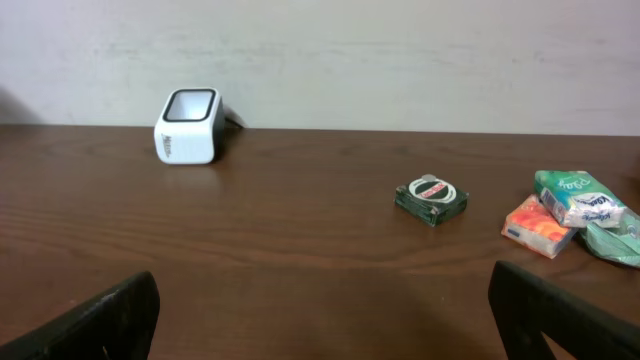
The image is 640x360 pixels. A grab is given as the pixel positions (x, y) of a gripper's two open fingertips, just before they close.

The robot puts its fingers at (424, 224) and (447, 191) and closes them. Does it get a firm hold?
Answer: Yes

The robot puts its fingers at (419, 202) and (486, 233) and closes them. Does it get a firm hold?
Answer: No

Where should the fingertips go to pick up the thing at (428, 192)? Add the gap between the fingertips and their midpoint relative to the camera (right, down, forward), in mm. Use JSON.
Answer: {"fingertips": [[422, 224], [469, 204]], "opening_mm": 78, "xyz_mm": [155, 42, 387]}

